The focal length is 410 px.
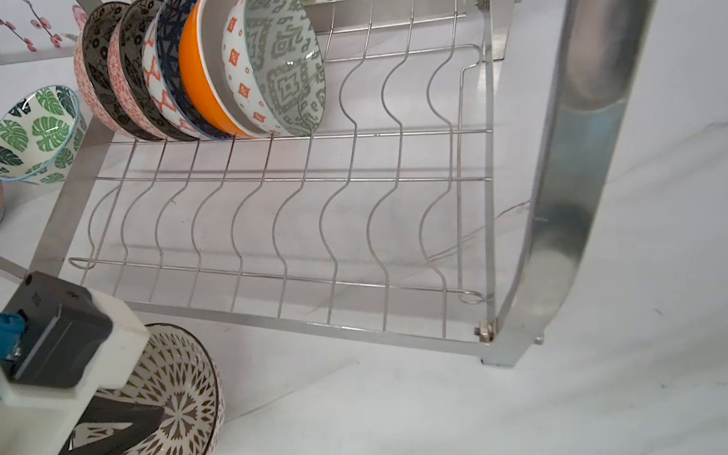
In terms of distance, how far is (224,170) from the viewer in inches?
15.88

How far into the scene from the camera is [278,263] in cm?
34.8

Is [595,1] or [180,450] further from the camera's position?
[180,450]

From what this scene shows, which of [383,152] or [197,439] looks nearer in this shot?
[197,439]

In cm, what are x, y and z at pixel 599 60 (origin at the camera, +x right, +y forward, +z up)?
(6.6, 13.5, 4.4)

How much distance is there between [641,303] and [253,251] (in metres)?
0.289

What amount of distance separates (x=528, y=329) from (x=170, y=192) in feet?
1.146

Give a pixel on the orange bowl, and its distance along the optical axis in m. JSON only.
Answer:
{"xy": [205, 69], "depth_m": 0.291}

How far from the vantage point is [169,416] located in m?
0.231

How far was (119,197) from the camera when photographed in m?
0.412

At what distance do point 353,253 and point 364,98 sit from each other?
15.6 centimetres

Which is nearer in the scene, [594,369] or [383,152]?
[594,369]

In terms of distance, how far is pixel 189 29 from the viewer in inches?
11.61

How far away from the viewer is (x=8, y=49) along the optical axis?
59.7 centimetres

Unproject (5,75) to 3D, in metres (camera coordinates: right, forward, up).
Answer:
(-0.549, 0.550, 0.218)

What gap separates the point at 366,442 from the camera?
0.917 ft

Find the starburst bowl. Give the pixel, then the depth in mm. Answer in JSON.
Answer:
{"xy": [188, 407], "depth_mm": 235}

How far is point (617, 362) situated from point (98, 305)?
30.7 centimetres

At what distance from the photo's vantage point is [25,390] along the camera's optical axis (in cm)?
12.7
